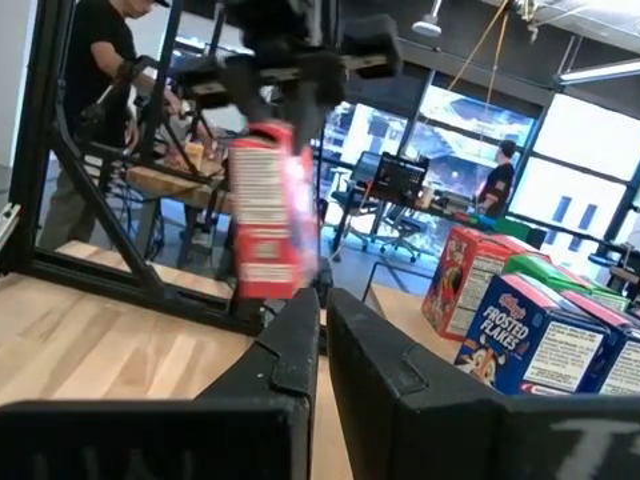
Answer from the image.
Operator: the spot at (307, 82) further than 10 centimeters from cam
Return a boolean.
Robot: true
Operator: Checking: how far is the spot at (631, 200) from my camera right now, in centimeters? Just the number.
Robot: 471.3
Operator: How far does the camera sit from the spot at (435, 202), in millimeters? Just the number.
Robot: 4253
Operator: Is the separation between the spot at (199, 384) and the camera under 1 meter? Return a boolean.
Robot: true
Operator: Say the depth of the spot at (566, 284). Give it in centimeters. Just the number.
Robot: 39.4
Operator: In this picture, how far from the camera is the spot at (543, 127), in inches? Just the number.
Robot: 179.9
